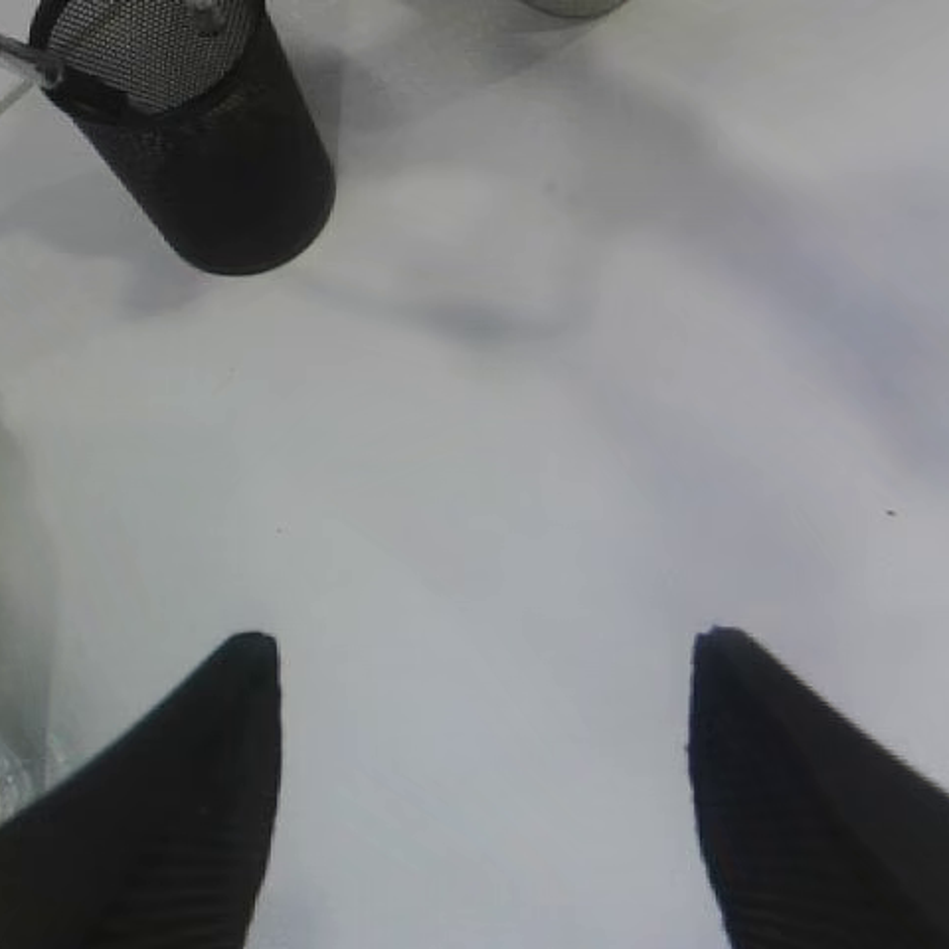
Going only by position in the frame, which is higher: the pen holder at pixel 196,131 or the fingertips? The pen holder at pixel 196,131.
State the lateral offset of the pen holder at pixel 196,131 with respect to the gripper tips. 9.3 cm left.
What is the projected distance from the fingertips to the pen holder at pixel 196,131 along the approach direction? 24.0 cm.
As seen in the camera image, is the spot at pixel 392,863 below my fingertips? Yes.
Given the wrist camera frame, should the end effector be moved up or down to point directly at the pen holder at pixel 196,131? Up.
